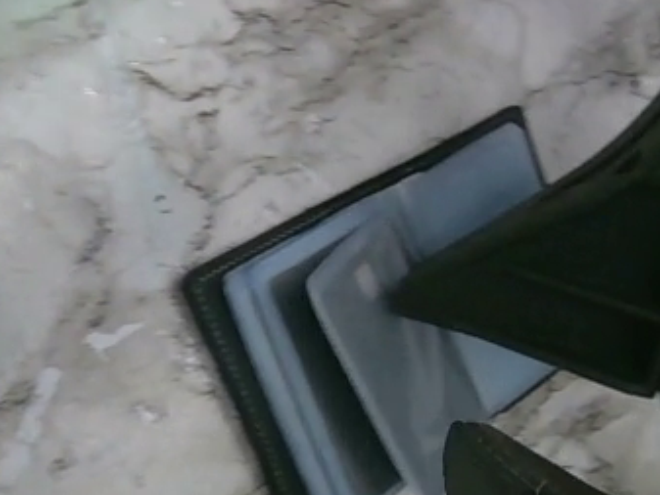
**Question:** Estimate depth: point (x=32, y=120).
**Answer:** 23.1 centimetres

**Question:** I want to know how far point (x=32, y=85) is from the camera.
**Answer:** 23.2 centimetres

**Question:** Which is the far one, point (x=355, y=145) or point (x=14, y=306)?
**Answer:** point (x=355, y=145)

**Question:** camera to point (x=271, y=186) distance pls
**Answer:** 27.6 centimetres

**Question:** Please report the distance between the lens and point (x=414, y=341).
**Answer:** 29.2 centimetres

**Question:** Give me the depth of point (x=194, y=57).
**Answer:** 26.1 centimetres

